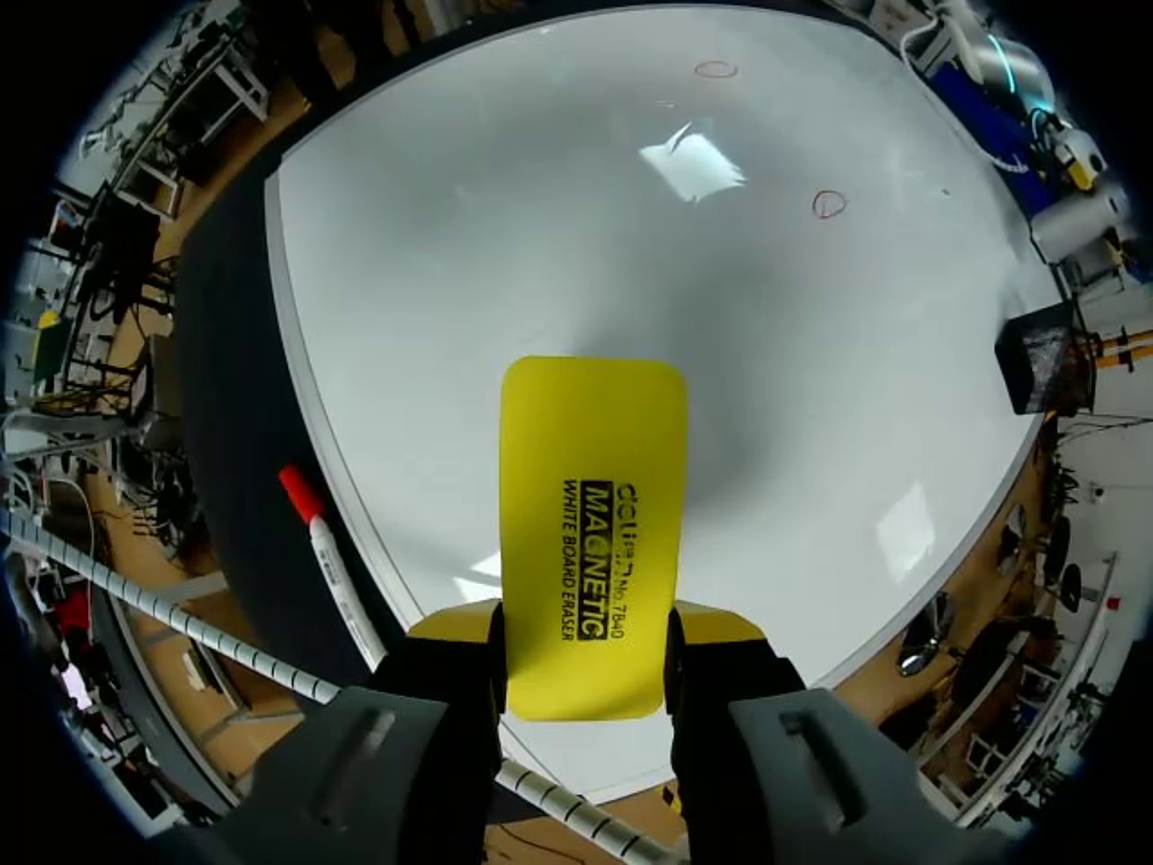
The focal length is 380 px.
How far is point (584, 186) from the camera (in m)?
0.182
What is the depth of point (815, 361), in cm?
17.5
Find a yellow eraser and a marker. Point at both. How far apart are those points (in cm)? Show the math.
Yellow eraser: pixel (595, 433), depth ≈ 8.9 cm
Marker: pixel (307, 503), depth ≈ 17.6 cm
Gap across the image ≈ 16.9 cm
Depth gap = 17.6 - 8.9 = 8.7 cm
Total distance = sqrt(gap across the image^2 + depth gap^2) = sqrt(16.9^2 + 8.7^2) = 19.0 cm
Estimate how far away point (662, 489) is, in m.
0.090
